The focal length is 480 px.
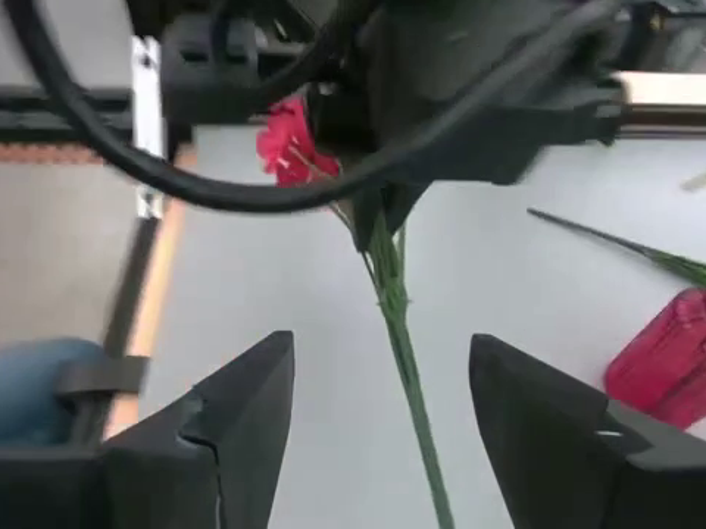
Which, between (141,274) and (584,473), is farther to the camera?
(141,274)

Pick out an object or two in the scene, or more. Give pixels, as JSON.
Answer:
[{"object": "red flower", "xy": [291, 144]}]

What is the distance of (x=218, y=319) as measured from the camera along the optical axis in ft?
1.129

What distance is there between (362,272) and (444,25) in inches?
10.91

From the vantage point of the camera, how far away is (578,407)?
0.230 ft

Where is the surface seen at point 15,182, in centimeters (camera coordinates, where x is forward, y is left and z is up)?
(159.7, 116.7, 28.2)

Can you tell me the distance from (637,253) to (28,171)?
1.884 m

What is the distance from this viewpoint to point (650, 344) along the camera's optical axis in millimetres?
293

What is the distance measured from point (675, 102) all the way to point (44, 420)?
72.2cm

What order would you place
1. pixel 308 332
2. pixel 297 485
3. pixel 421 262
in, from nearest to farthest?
1. pixel 297 485
2. pixel 308 332
3. pixel 421 262

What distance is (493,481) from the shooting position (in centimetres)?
28.8

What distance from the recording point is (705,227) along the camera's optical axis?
1.468 feet

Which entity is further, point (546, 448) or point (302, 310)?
point (302, 310)

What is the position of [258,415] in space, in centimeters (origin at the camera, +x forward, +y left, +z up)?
(7.3, 1.5, -2.3)

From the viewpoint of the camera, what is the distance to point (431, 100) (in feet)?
0.371

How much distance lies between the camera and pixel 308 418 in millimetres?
303

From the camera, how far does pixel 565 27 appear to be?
0.113 meters

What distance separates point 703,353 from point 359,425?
0.656 feet
